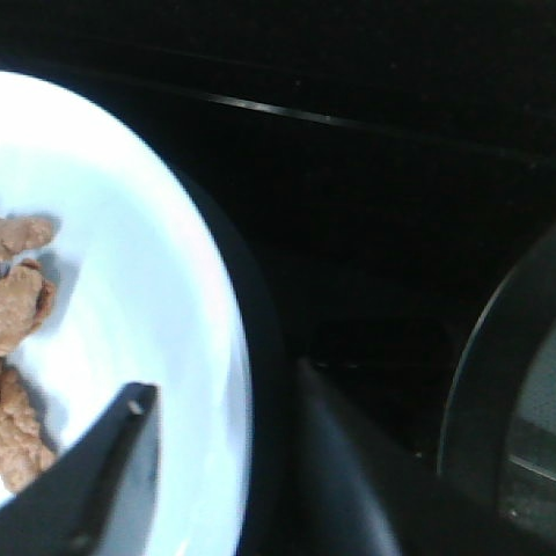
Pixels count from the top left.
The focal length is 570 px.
<question>In order to align with the meat at <2, 238>, should the arm translate left or right?</question>
<answer>Left</answer>
<question>fingertips to the plate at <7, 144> under 0.25 metres?</question>
<answer>Yes</answer>
<question>My camera shows the meat at <2, 238>; should I move up or down in this frame to point straight at it?</question>
<answer>Up</answer>
